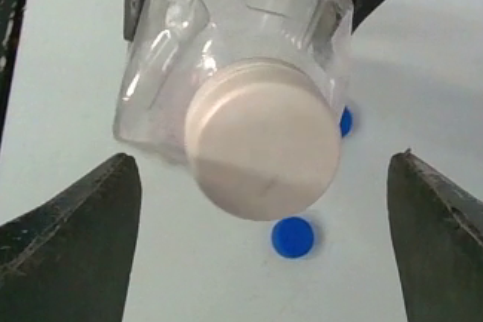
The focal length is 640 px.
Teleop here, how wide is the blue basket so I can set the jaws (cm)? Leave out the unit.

not visible

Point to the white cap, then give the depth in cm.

265,156, 16.3 centimeters

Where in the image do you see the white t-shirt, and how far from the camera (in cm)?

not in this picture

